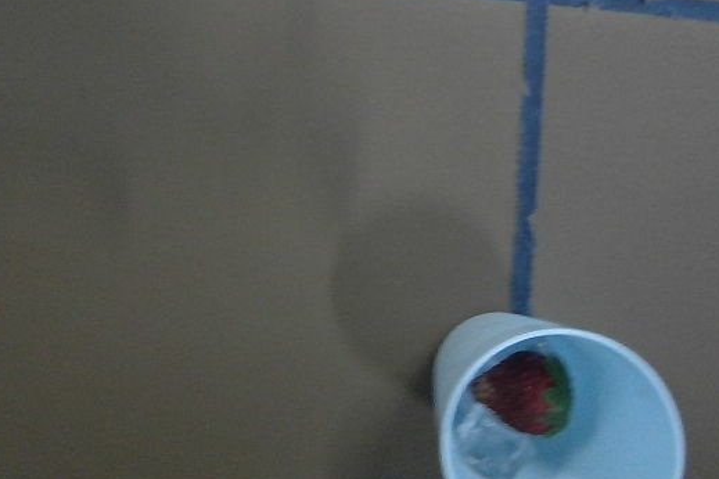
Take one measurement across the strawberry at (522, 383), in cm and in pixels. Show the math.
Actual span ≈ 3.2 cm
Edge pixels: (514, 428), (529, 350)
Apparent span = √((529 - 514)² + (428 - 350)²) = 79 px
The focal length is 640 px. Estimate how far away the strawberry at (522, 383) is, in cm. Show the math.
Distance = focal length · actual span / apparent span = 640 · 3.2 / 79 = 25.9 cm
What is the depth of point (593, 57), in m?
0.291
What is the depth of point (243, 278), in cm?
28.3
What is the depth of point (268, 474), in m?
0.281
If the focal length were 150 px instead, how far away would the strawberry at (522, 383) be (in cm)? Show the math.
Distance = focal length · actual span / apparent span = 150 · 3.2 / 79 = 6.1 cm
